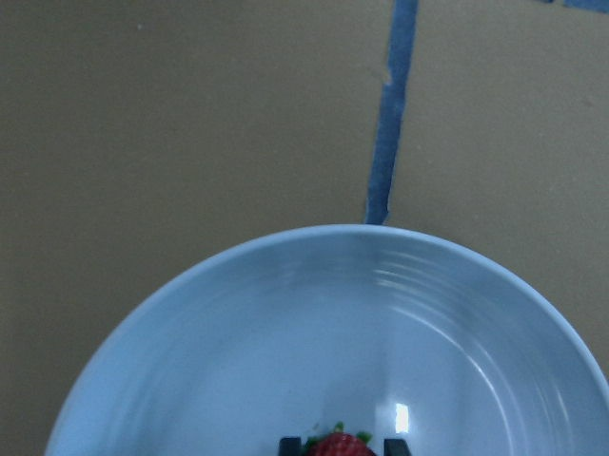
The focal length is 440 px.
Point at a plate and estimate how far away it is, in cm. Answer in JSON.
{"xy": [362, 304], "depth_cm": 16.6}
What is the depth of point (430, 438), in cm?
16.9
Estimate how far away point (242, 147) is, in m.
0.166
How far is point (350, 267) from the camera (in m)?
0.159
